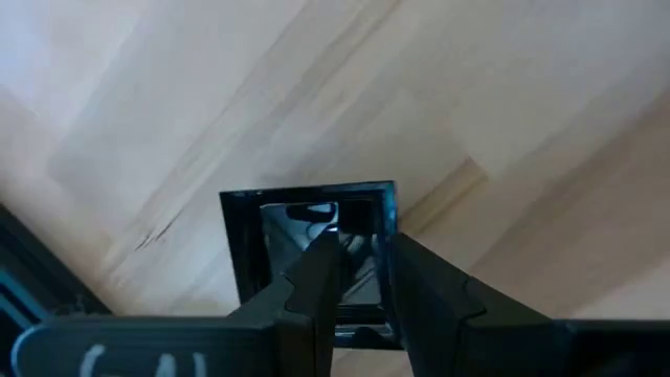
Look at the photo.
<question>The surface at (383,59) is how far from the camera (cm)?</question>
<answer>11.8</answer>
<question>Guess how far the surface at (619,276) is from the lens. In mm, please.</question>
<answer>118</answer>
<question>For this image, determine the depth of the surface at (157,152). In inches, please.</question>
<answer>5.6</answer>
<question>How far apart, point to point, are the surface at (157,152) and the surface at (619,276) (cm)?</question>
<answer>18.2</answer>
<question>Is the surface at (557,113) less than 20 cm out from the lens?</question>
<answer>yes</answer>
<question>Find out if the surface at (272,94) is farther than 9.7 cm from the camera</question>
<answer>yes</answer>
